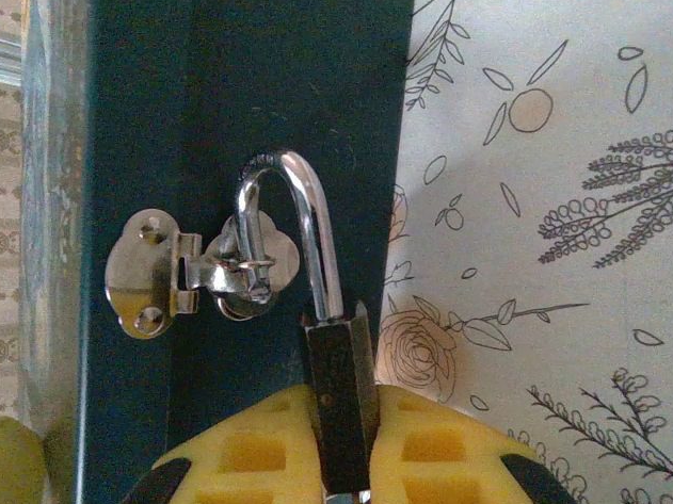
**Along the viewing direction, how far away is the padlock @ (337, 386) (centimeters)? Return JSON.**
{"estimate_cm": 7.0}

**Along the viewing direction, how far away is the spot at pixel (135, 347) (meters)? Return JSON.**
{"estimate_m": 0.075}

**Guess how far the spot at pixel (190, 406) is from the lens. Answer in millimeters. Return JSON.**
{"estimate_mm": 82}

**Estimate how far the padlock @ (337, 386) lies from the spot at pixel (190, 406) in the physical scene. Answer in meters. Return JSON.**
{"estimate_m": 0.033}

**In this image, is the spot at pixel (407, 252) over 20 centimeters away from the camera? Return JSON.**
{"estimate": false}

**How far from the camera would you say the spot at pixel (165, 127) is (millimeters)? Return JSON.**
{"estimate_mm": 73}

